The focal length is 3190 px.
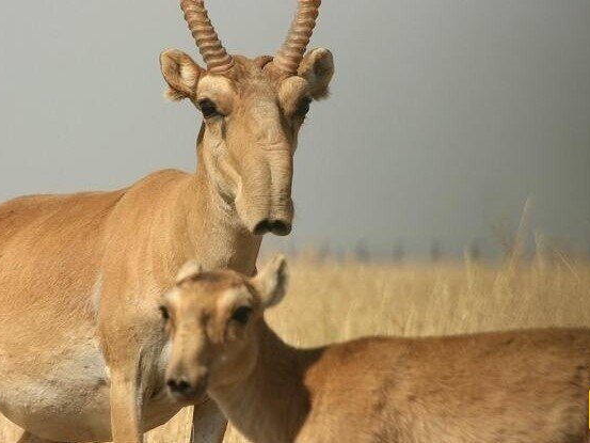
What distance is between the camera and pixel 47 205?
2354 centimetres

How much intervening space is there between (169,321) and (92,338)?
4.11 meters

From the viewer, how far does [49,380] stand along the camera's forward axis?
20.6 m

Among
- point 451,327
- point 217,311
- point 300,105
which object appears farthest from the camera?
point 451,327

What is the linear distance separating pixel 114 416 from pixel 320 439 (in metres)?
3.14

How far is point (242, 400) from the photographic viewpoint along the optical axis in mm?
16627

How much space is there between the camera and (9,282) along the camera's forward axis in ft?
72.4

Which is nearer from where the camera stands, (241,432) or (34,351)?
(241,432)

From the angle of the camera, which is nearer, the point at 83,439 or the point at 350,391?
the point at 350,391

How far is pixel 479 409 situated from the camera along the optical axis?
629 inches

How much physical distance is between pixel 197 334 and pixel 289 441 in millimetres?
1657

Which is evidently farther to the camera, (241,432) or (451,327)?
(451,327)

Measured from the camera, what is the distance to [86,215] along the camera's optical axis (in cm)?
2149

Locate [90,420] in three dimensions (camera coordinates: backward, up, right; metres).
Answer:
(-20.37, -1.27, -1.31)

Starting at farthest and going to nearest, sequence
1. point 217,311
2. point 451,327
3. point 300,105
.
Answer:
point 451,327
point 300,105
point 217,311

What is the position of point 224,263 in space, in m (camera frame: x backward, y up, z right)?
(-18.74, -0.24, -0.41)

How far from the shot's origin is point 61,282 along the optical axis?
20697 millimetres

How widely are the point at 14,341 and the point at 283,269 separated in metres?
5.64

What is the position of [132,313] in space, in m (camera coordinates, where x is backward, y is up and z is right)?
(-18.71, -0.54, -0.95)

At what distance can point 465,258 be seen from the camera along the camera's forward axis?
29101 mm

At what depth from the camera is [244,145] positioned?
17.7 m

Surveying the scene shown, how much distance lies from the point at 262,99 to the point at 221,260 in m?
1.16

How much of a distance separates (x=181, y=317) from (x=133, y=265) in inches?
160
